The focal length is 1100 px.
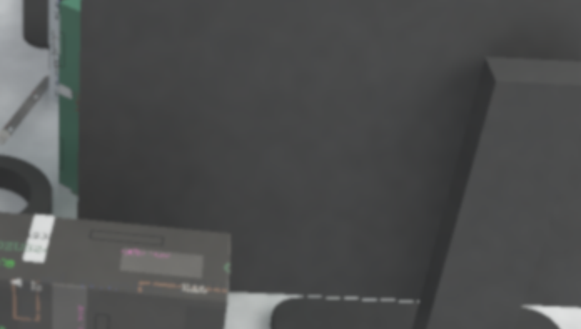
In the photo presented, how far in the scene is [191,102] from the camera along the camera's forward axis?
2.072 ft

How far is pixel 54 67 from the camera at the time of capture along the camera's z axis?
3.332 feet

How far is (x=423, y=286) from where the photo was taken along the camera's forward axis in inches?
28.91

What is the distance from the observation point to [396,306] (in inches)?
33.73
